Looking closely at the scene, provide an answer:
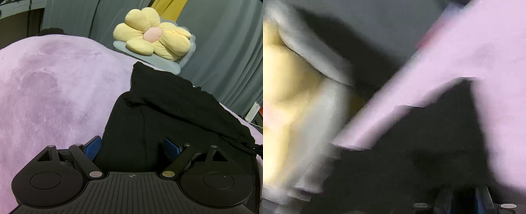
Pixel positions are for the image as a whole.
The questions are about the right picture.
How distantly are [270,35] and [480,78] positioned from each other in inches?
25.71

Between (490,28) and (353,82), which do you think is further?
(353,82)

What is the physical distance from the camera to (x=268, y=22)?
2.386 feet

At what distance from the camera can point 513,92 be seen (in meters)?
0.19

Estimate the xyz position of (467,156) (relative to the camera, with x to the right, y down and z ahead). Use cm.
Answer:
(4.3, 3.0, 16.8)

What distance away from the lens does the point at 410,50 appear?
1.01m

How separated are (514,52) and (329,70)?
59.5 centimetres

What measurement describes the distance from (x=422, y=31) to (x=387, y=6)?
155mm

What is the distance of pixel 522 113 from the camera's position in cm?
17.6

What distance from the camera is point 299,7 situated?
35.33 inches

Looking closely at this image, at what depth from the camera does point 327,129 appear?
26.16 inches

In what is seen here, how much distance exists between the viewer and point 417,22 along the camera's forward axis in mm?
969

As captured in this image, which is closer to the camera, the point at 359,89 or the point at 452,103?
the point at 452,103

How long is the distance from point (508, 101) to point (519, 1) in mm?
119

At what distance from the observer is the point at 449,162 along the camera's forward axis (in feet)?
0.56

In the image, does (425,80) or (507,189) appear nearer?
(507,189)

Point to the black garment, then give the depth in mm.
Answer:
(433, 148), 185 mm

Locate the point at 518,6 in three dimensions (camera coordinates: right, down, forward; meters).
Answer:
(0.110, -0.096, 0.242)
